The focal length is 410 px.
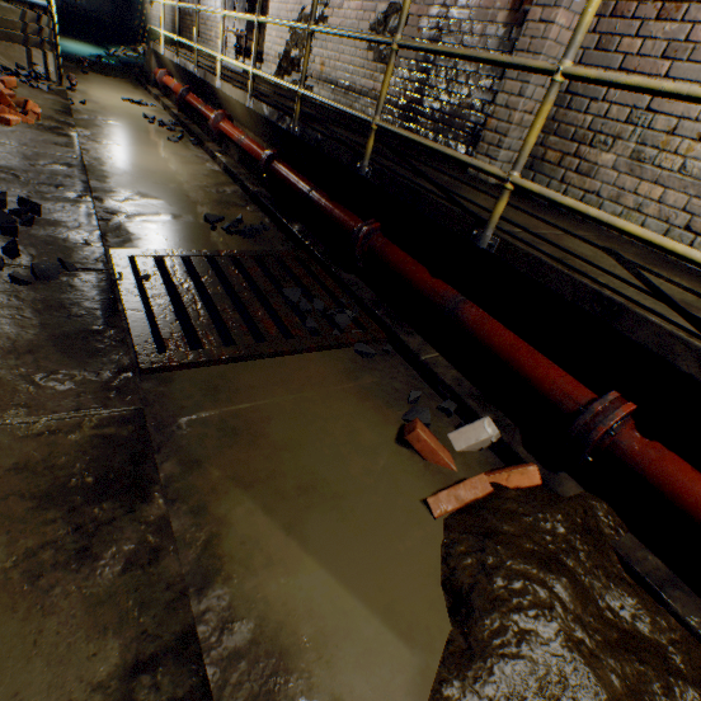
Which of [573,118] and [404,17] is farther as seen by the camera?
[573,118]

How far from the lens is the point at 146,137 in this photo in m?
5.85

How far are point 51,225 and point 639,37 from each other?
13.6 feet

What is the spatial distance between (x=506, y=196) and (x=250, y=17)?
13.1ft

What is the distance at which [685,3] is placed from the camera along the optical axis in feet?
8.24

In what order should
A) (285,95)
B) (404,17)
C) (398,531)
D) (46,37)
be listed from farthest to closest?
(46,37)
(285,95)
(404,17)
(398,531)

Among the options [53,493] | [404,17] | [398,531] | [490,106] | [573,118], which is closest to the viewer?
[53,493]

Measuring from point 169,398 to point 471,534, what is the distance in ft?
4.98

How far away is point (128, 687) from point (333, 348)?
1925mm

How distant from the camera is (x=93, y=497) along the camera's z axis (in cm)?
135

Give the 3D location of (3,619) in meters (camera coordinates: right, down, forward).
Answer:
(-0.90, 0.70, 1.02)

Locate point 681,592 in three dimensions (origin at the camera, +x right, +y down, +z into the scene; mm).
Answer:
(1321, 971, 1711)

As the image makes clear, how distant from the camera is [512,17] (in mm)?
3382

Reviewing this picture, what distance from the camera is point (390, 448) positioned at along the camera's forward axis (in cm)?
209

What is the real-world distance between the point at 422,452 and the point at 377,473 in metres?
0.28

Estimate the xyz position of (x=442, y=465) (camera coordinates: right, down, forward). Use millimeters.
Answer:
(461, 583, 2095)

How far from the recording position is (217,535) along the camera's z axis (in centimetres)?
150

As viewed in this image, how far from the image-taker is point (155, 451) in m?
1.71

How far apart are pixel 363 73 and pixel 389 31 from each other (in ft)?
2.01

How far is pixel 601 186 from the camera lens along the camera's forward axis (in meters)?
3.02

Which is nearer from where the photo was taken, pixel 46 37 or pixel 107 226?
pixel 107 226

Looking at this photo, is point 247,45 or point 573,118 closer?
point 573,118

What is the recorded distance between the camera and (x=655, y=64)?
2.67 m
